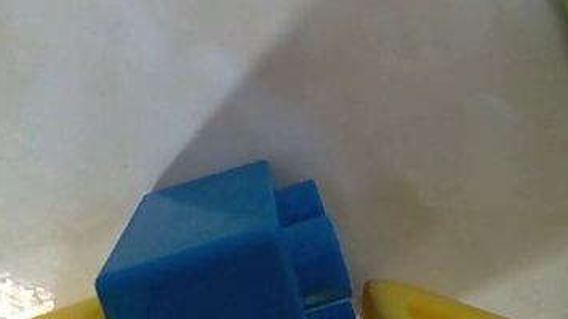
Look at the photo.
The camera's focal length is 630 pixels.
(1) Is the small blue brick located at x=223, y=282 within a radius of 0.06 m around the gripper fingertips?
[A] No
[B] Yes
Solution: B
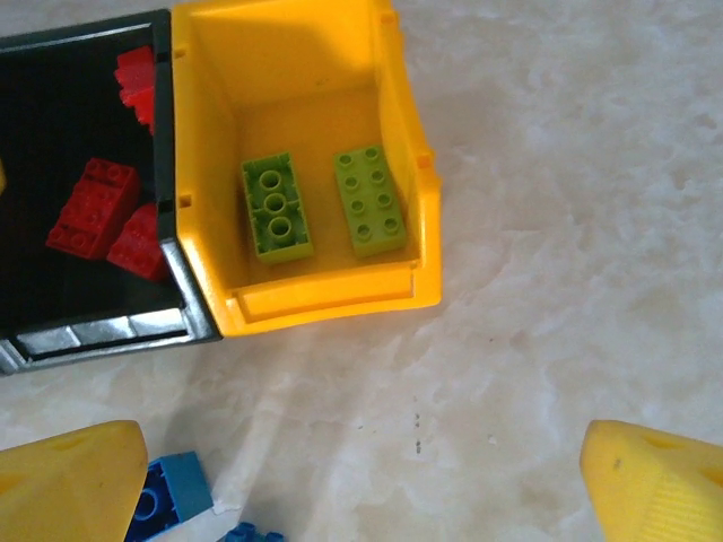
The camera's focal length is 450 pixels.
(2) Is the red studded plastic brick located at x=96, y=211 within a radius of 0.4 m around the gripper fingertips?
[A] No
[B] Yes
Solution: B
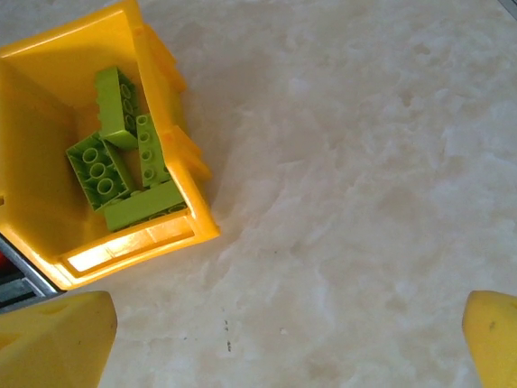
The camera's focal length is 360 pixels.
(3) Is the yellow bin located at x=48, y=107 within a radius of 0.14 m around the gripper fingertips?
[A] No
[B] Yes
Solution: A
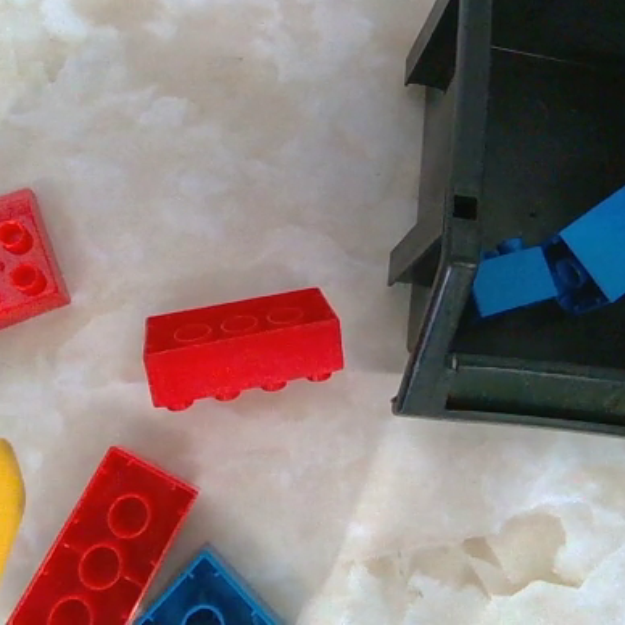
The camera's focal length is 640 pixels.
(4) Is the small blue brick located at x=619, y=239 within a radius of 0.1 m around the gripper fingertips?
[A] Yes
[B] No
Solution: B
